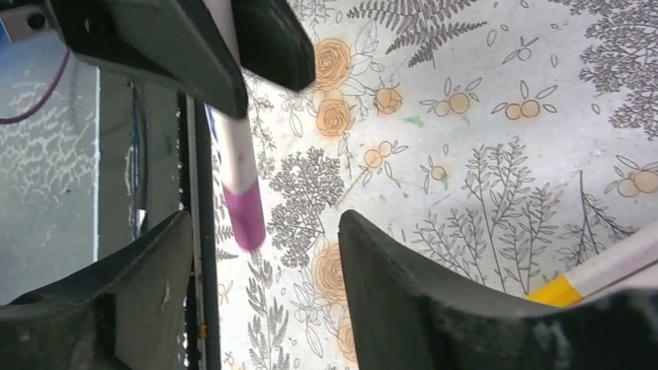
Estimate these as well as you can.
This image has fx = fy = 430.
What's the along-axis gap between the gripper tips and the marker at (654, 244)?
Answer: Roughly 0.013 m
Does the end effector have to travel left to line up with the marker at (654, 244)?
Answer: No
